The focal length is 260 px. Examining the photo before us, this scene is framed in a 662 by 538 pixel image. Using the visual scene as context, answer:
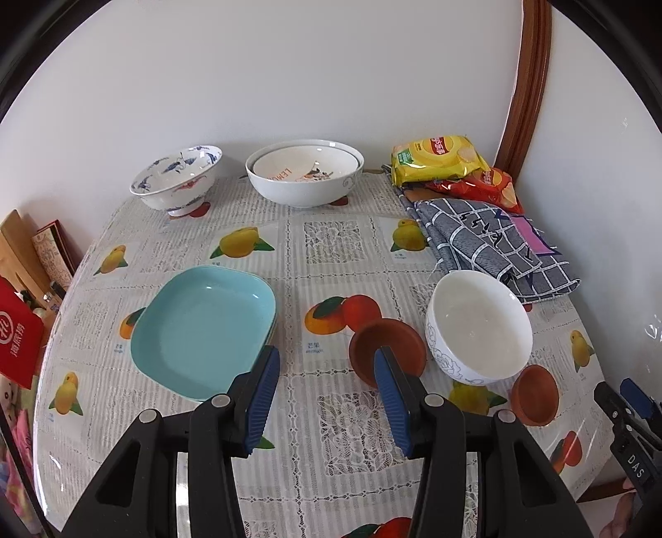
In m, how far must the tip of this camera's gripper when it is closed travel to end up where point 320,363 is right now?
0.12

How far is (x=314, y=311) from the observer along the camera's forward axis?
0.913 feet

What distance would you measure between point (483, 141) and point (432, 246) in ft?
1.40

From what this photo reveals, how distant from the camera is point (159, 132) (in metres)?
0.37

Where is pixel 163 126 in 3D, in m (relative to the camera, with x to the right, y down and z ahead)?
(-0.337, -0.334, 0.363)

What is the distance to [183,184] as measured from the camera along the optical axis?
313mm

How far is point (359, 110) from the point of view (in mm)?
423

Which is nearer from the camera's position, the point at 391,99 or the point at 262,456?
the point at 262,456

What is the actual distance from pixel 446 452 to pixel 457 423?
1.3 centimetres

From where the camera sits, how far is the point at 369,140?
0.48 metres

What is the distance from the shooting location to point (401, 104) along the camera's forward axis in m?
0.41

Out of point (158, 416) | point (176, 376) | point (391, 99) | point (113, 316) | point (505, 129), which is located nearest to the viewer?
point (158, 416)

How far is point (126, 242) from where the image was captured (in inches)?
13.62

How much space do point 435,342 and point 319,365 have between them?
0.365 ft

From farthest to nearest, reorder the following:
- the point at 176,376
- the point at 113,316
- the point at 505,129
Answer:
the point at 505,129 → the point at 113,316 → the point at 176,376

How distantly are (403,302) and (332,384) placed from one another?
4.97 inches

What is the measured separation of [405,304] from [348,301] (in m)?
0.07

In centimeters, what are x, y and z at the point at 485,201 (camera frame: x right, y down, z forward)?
(30.0, -16.4, 39.6)

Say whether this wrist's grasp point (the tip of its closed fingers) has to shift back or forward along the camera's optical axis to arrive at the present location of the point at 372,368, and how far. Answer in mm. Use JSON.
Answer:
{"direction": "forward", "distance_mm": 92}

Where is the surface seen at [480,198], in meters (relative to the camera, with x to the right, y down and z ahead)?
(0.290, -0.170, 0.398)

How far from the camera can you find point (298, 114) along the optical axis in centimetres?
41.4

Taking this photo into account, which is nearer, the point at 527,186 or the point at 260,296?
the point at 260,296

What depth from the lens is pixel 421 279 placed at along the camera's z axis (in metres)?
0.31

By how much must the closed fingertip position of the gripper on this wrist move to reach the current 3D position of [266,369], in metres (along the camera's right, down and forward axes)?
(-0.024, -0.002, -0.034)

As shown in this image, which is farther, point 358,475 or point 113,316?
point 113,316

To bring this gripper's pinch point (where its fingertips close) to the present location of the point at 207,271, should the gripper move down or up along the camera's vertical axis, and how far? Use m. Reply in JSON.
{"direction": "up", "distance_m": 0.054}

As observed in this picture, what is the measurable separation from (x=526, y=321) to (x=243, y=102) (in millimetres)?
566
